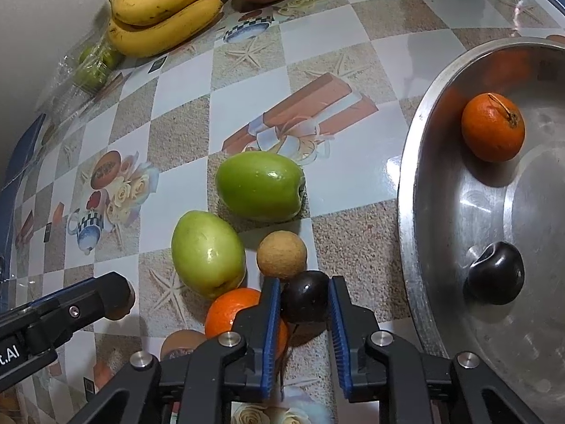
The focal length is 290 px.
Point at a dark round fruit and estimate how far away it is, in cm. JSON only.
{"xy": [305, 293], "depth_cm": 12.3}
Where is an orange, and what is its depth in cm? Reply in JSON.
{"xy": [493, 129], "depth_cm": 11.1}
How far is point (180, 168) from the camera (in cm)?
19.9
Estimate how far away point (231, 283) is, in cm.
13.7
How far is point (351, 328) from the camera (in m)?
0.086
